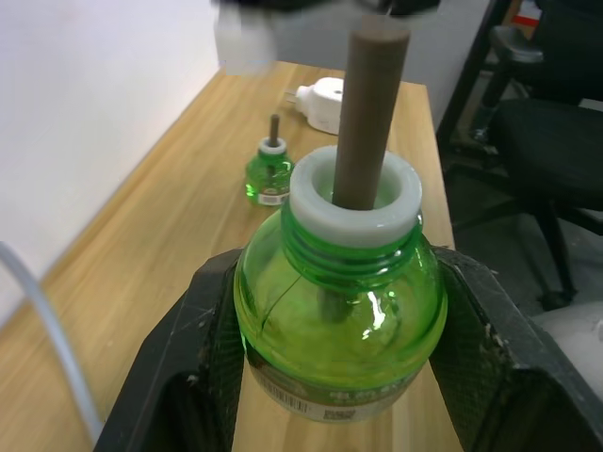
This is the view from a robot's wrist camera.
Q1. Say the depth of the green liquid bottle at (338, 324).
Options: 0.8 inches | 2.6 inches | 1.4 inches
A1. 2.6 inches

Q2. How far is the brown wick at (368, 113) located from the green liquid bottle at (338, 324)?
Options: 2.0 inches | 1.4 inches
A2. 1.4 inches

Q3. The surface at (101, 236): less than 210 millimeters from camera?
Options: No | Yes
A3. No

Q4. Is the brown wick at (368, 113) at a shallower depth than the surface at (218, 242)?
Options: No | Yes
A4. Yes

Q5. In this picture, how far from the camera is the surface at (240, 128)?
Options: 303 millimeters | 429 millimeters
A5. 429 millimeters

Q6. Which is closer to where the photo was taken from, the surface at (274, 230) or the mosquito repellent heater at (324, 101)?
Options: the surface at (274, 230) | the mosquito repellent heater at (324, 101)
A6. the surface at (274, 230)

